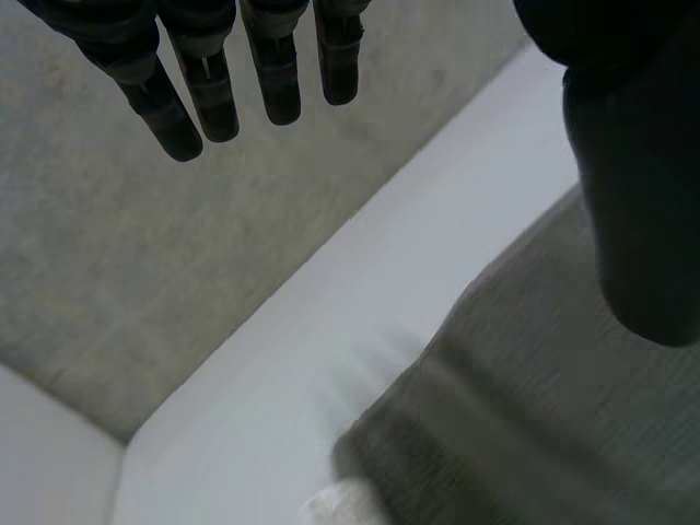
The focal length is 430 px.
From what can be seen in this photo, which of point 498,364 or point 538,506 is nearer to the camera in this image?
point 538,506

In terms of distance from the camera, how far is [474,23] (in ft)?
2.468

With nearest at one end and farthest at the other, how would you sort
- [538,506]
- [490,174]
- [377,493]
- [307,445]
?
[538,506], [377,493], [307,445], [490,174]

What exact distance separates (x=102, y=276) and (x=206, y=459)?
0.325 m

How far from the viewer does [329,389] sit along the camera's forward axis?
0.368 metres

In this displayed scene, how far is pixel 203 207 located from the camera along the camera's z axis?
0.637 meters

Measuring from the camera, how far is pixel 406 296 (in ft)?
1.308

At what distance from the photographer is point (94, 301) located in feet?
1.980

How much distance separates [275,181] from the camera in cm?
66.8

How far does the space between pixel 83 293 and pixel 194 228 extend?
17.5cm

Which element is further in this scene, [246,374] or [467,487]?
[246,374]

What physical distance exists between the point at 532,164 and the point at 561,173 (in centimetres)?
5.3

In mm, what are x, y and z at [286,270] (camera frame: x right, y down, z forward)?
(-105, 7, 695)

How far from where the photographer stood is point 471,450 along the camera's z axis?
0.759 feet

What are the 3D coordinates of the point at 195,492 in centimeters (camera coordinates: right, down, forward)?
(-14.4, 21.0, 39.5)

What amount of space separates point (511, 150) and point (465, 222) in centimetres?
12.4

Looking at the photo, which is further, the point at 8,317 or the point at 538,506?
the point at 8,317

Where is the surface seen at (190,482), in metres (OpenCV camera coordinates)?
(-0.155, 0.210, 0.412)

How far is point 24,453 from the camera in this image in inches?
19.08

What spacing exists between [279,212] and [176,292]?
0.197 metres

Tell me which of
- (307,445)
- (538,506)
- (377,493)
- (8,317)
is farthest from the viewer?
(8,317)

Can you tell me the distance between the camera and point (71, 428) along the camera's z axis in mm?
575

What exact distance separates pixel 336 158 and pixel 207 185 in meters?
0.207
